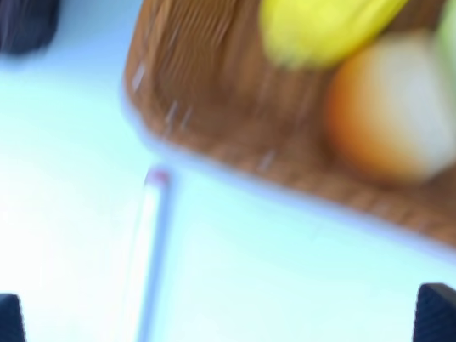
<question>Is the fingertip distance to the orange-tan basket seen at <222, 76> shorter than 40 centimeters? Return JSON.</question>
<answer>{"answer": true}</answer>
